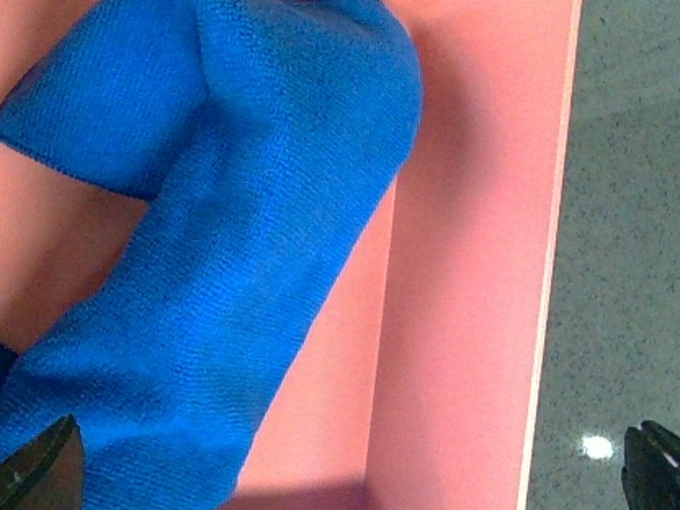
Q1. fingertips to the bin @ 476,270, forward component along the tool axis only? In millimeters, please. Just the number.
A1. 189

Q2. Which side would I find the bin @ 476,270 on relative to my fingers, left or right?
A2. right

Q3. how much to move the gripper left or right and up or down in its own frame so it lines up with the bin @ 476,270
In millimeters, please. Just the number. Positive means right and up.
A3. 77, -71

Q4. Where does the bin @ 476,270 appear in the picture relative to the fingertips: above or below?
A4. above

